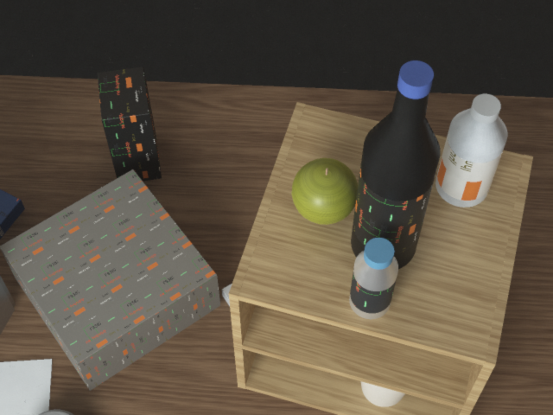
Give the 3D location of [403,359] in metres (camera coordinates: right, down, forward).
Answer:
(0.157, 0.187, 1.150)

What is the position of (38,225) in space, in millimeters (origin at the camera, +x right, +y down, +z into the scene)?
(-335, 25, 1312)

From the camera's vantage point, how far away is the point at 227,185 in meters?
1.464

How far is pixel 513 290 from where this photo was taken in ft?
4.482

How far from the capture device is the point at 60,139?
4.957 feet

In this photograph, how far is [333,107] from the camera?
1545 millimetres

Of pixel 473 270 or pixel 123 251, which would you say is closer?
pixel 473 270

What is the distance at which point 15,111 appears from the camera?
1.542 metres

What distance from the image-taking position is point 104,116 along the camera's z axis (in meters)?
1.326

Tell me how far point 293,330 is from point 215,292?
17.9cm

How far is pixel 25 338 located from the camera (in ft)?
4.353

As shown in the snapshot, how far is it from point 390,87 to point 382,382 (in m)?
1.587

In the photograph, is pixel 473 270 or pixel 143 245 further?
pixel 143 245

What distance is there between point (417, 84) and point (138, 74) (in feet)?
2.115

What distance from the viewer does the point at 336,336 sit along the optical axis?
1166 millimetres

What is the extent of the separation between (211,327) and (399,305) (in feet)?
1.256

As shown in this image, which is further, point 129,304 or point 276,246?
point 129,304
